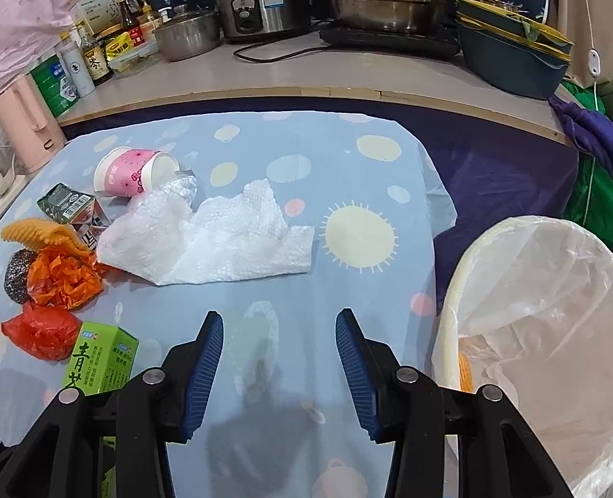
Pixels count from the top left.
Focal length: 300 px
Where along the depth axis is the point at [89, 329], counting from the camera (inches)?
6.7
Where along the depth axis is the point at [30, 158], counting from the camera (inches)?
18.4
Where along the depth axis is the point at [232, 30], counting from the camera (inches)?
23.0
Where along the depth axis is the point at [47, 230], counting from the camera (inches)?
7.3
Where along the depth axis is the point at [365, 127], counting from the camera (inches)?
14.0
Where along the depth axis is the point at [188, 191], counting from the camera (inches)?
10.3
